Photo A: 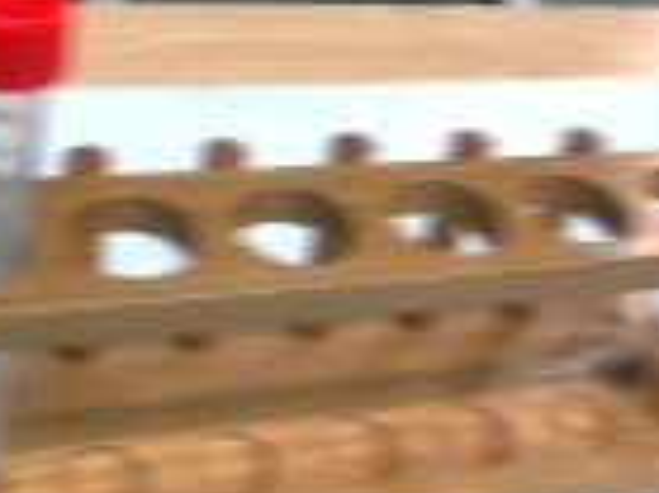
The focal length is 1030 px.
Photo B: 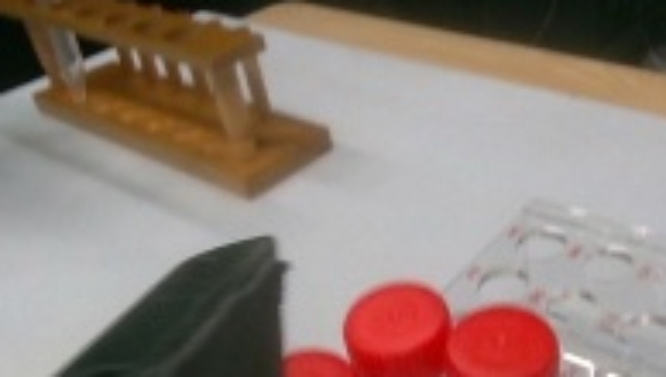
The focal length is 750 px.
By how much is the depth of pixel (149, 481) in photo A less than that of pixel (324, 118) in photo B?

0.283 m

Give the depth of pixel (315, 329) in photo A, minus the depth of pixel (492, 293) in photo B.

0.043 m

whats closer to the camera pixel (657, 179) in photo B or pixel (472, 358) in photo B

pixel (472, 358) in photo B

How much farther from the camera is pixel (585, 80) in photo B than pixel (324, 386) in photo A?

0.276 m

